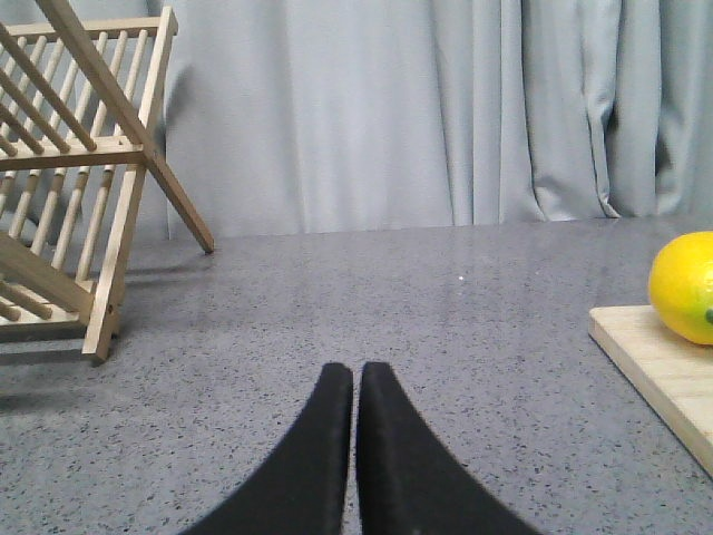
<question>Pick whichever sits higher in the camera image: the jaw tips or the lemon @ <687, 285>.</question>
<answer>the lemon @ <687, 285></answer>
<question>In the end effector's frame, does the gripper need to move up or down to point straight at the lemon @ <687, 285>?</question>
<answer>down</answer>
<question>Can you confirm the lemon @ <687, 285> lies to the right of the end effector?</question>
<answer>yes</answer>
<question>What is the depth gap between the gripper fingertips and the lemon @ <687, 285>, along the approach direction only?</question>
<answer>~0.184m</answer>
